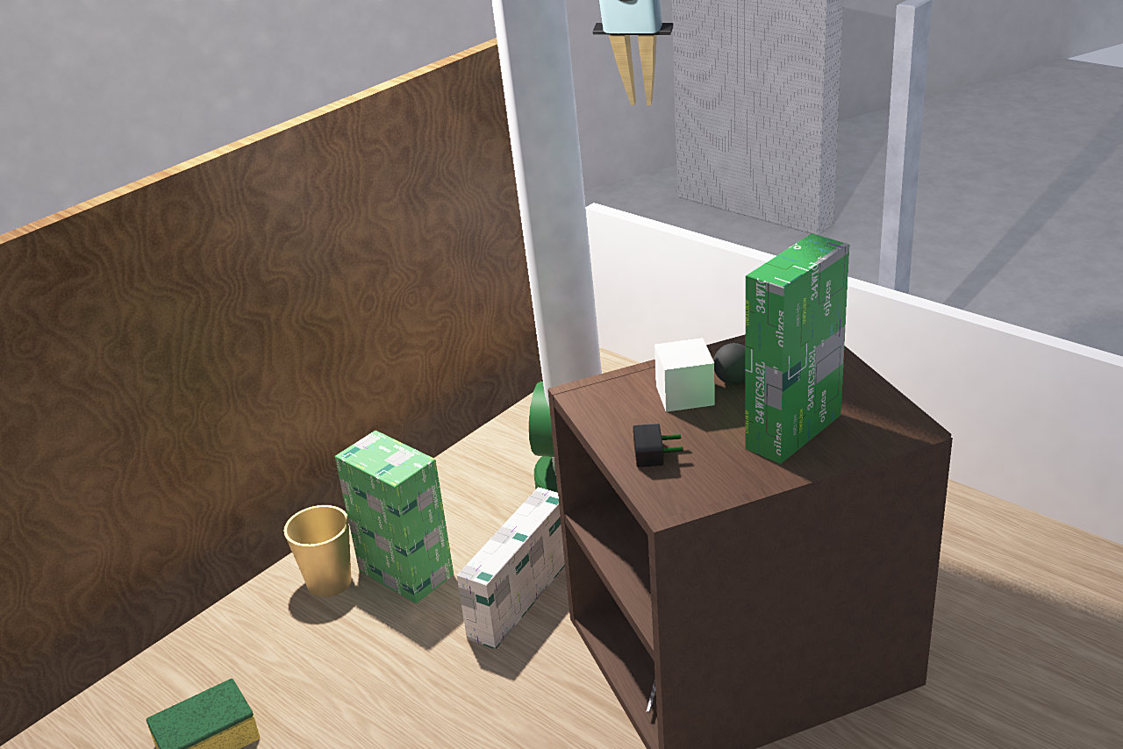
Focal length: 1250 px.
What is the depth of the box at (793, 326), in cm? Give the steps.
Actual size ≈ 18.9 cm
Opposite edges: (787, 457), (798, 241)
Apparent size = sqrt((798 - 787)^2 + (457 - 241)^2) = 216 px
Depth = focal length * actual size / apparent size = 1250 * 18.9 / 216 = 109.4 cm
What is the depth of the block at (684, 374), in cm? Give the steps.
Actual size ≈ 6.3 cm
Opposite edges: (680, 341), (689, 407)
Apparent size = sqrt((689 - 680)^2 + (407 - 341)^2) = 67 px
Depth = focal length * actual size / apparent size = 1250 * 6.3 / 67 = 117.5 cm
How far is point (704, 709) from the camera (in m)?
1.153
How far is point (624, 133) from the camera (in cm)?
440.2
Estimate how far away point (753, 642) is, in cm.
113.4
